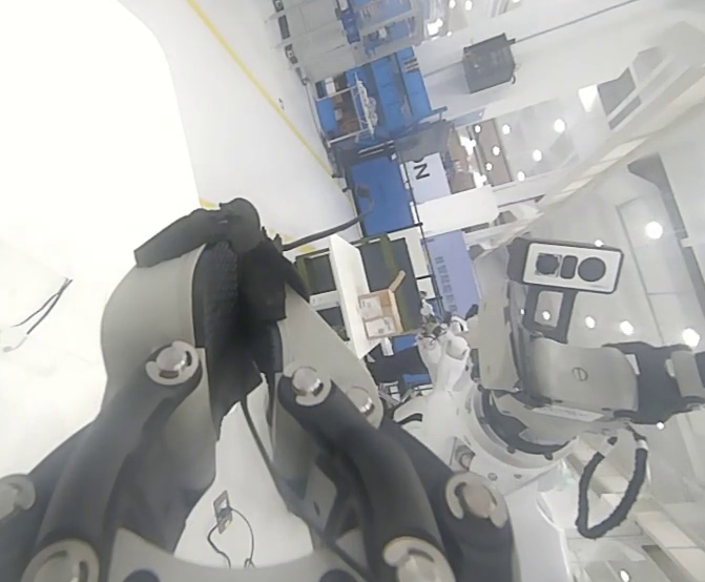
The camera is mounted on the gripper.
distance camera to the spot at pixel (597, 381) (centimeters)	31.8
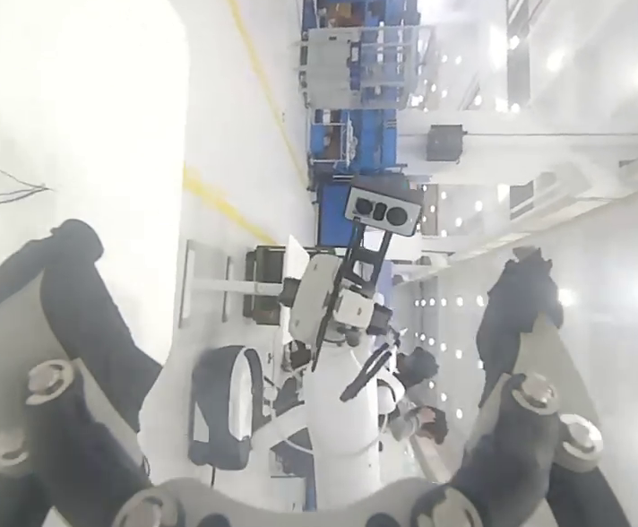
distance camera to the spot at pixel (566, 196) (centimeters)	526.5
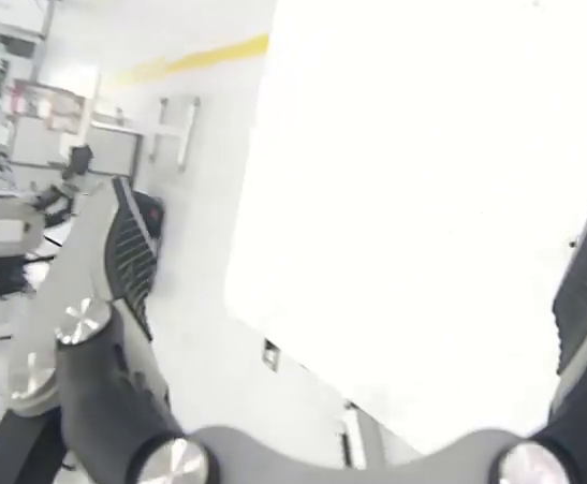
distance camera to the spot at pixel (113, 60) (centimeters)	489.0
